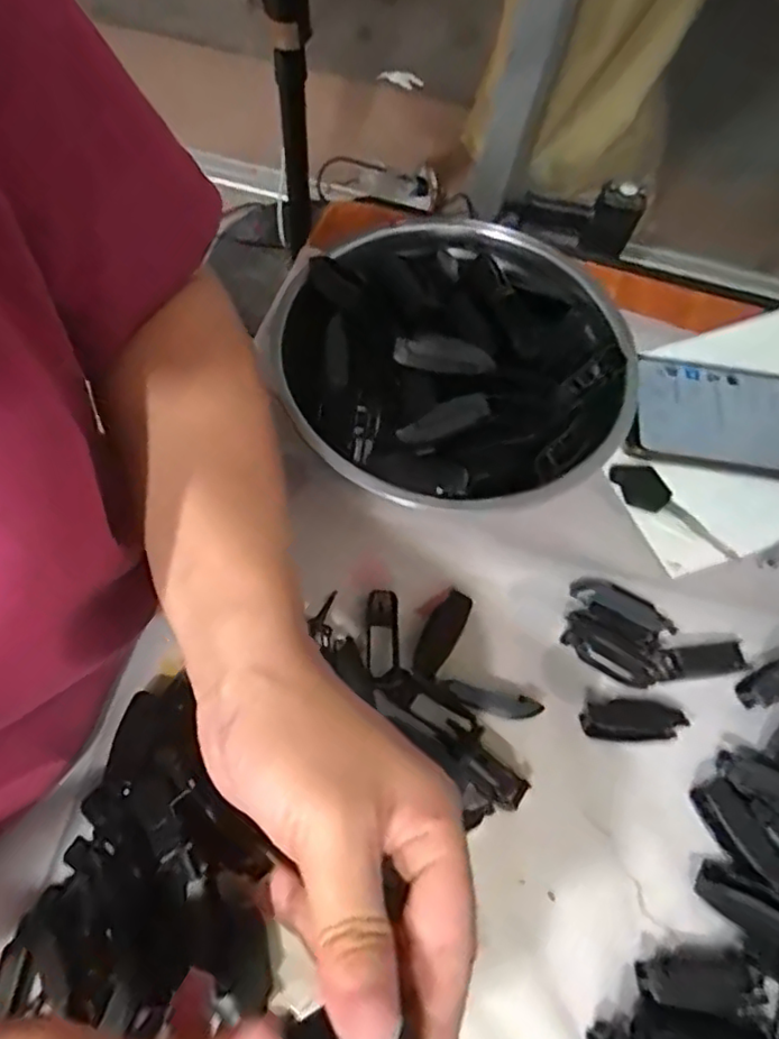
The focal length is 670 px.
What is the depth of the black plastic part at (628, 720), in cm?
34.3
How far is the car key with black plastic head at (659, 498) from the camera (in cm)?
39.7
